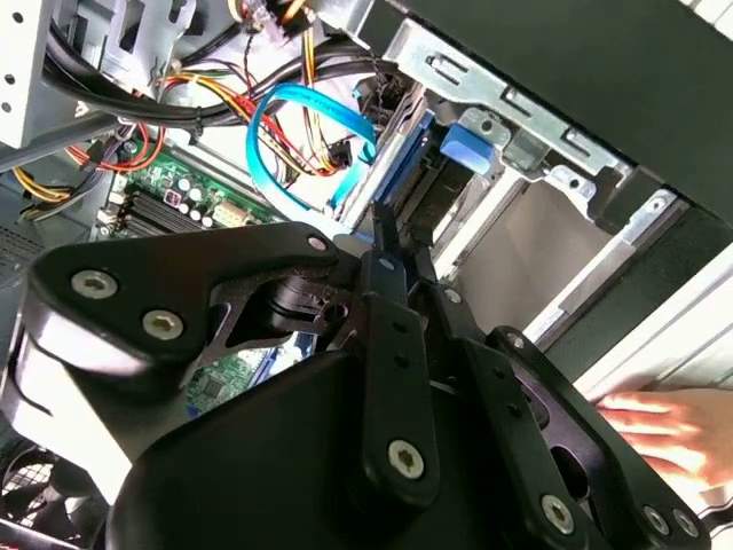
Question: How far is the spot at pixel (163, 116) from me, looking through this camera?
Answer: Around 0.241 meters.

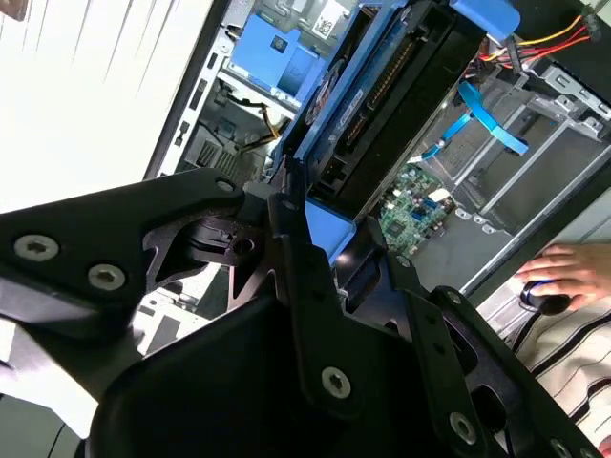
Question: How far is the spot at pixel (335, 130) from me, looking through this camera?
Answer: Around 0.144 meters.

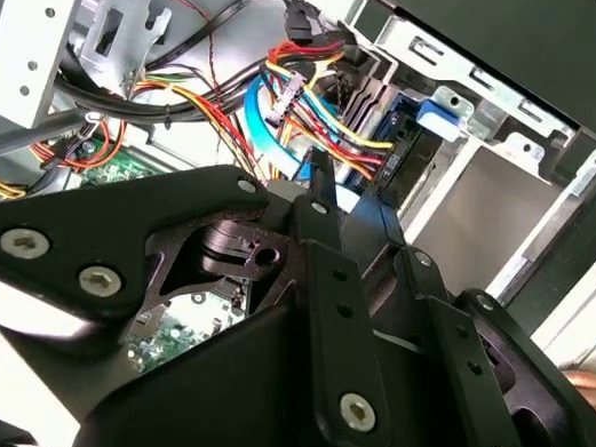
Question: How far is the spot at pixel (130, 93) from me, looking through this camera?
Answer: Around 0.268 meters.

